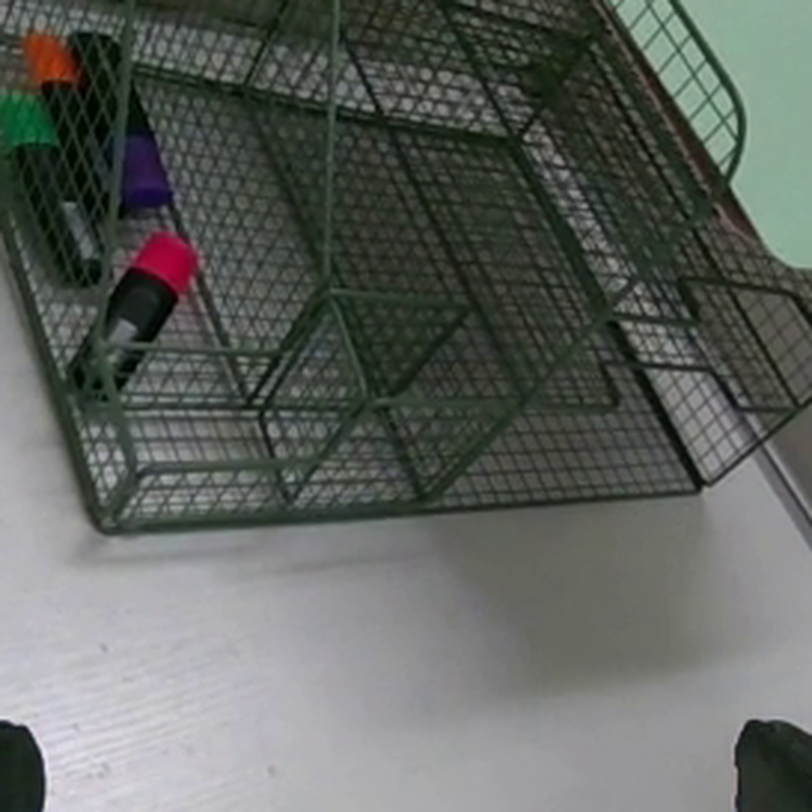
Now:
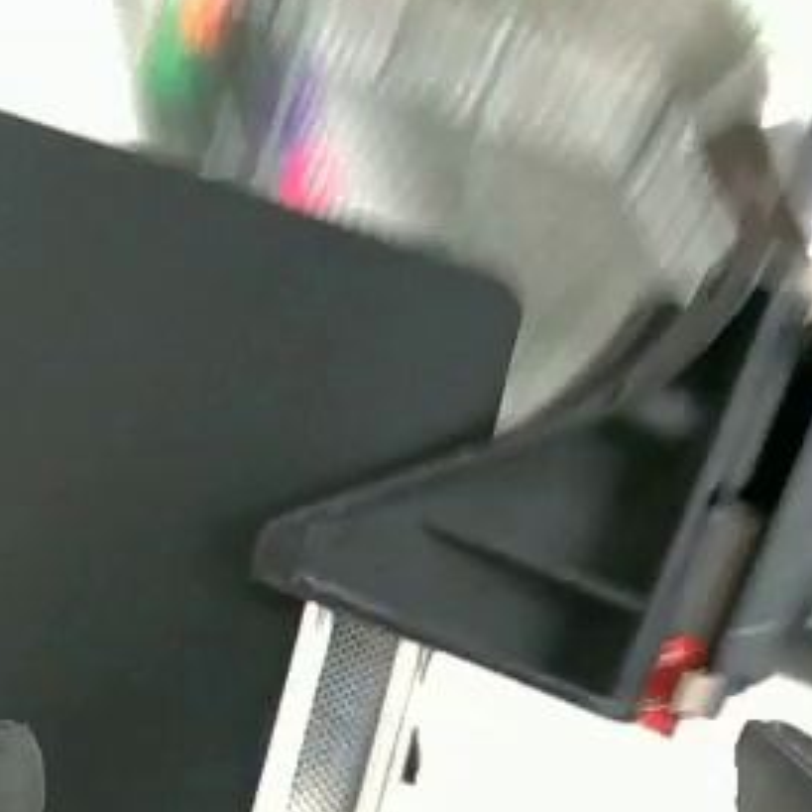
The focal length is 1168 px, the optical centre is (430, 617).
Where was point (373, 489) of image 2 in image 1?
moved
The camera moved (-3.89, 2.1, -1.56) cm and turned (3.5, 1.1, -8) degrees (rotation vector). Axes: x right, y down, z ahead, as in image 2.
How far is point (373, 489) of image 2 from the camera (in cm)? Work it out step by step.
Same point in image 1: it moved, so can't triangulate
Depth by eye ≈ 24.9 cm
